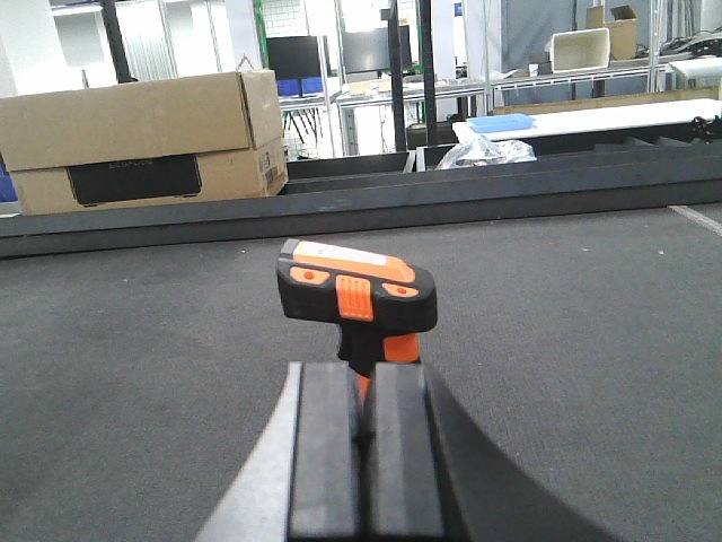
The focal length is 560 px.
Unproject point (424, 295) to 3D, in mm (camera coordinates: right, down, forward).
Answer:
(40, 25, 344)

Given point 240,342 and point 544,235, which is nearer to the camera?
point 240,342

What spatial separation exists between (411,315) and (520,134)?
6.091ft

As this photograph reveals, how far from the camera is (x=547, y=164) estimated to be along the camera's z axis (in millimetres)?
1145

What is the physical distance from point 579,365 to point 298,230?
24.02 inches

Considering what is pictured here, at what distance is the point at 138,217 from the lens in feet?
3.429

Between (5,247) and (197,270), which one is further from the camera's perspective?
(5,247)

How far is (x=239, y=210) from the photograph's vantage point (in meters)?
1.021

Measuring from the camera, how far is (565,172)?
3.066 feet

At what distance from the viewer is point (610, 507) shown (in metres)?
0.370

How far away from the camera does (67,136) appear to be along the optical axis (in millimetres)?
1026

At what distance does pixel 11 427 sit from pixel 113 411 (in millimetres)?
97

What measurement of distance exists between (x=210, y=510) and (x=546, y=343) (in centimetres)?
35.5

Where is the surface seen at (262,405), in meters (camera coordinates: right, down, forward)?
(-0.093, 0.144, 0.530)

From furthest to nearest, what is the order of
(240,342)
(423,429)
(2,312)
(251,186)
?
(251,186), (2,312), (240,342), (423,429)

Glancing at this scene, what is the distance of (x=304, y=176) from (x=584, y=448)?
1.502 m

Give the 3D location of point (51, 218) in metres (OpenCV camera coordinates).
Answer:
(-0.583, -0.070, 1.057)

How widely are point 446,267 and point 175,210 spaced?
0.532 metres

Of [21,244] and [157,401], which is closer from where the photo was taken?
[157,401]

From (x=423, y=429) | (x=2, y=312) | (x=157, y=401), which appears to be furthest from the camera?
(x=2, y=312)

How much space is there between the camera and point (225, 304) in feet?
2.521

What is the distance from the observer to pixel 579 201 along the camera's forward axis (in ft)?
3.112

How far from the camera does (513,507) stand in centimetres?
7.4
